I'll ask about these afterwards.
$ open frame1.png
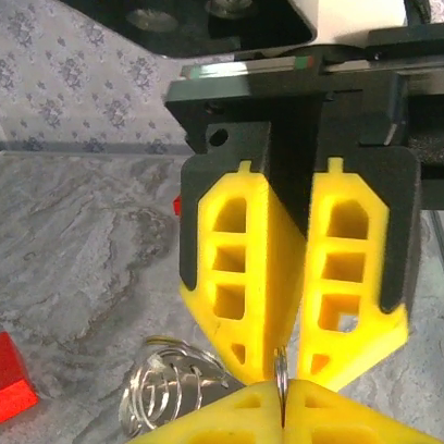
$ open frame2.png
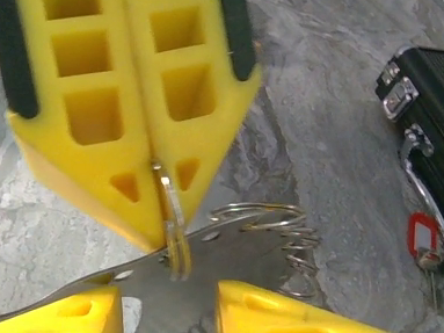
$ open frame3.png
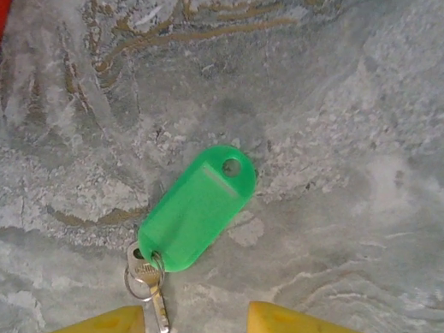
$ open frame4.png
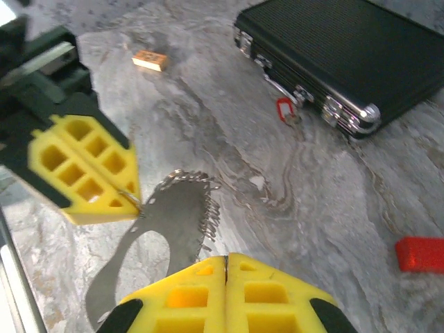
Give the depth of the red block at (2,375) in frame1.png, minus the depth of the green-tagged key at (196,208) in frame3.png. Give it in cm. 19.7 centimetres
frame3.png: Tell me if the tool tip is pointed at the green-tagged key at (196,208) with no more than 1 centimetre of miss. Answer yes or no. no
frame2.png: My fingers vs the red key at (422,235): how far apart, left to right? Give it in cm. right by 21.1 centimetres
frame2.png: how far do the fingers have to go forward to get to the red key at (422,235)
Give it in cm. 22.7 centimetres
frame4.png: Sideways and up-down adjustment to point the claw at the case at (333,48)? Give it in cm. right by 15.9 centimetres, up by 6.0 centimetres
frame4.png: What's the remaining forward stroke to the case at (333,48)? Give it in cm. 35.3 centimetres
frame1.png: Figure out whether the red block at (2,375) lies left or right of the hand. left
